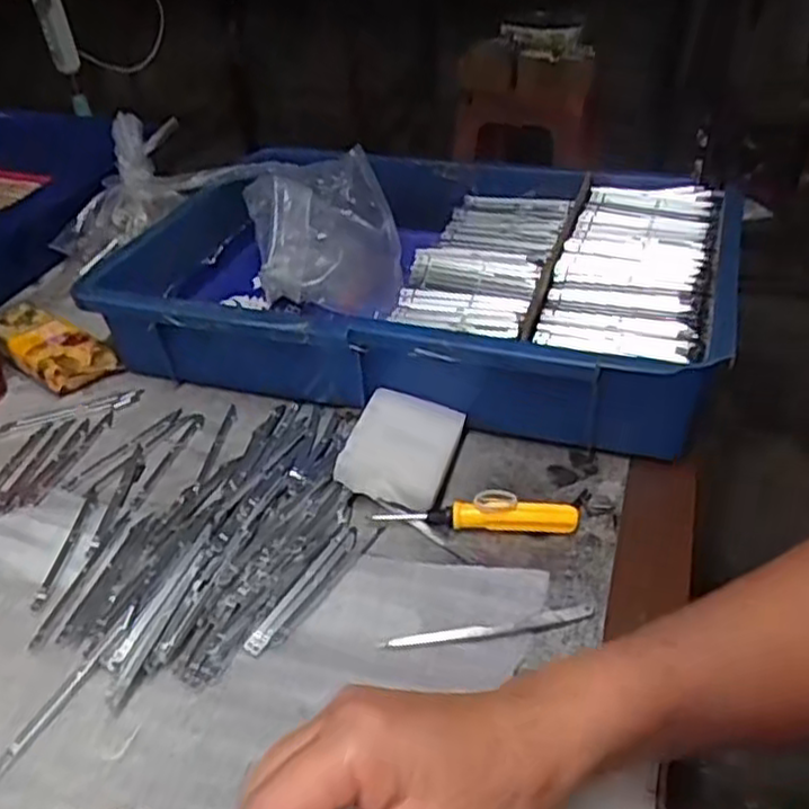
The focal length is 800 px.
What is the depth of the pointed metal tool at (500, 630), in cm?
39.5
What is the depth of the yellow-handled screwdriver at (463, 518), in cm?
44.8
